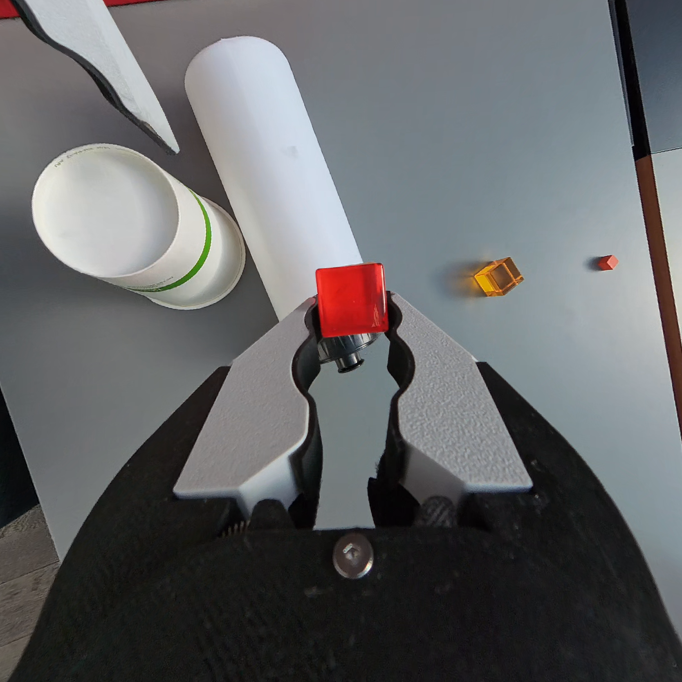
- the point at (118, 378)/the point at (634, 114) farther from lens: The point at (634, 114).
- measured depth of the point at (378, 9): 264 millimetres.
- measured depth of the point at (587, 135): 296 millimetres.
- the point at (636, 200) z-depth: 308 millimetres.
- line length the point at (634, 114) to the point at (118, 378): 536 millimetres.
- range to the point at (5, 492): 283 millimetres.
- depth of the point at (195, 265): 192 millimetres.
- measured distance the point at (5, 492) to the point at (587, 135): 596 millimetres.
